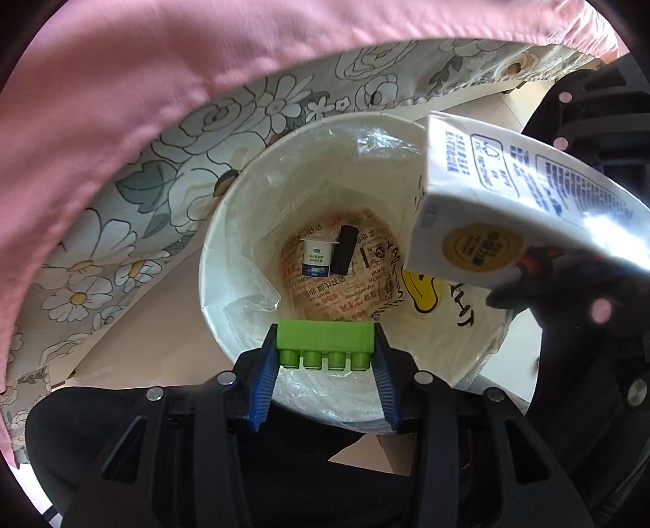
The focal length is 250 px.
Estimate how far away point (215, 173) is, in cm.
14.2
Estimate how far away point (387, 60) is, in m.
0.127
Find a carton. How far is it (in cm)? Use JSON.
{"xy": [508, 203], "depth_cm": 4.4}
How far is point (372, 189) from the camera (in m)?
0.295
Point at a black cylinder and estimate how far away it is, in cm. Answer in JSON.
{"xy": [344, 254], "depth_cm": 42.9}
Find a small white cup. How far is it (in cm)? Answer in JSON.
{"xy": [317, 258], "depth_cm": 39.4}
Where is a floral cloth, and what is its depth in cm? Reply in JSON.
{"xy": [163, 195], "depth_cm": 11.1}
